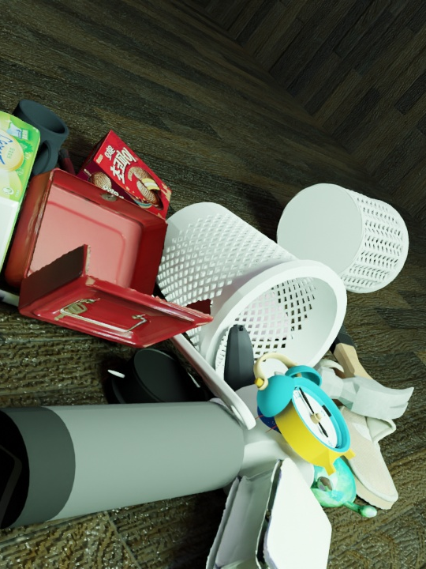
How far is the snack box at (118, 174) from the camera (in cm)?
106.4
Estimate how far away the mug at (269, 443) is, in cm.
73.2
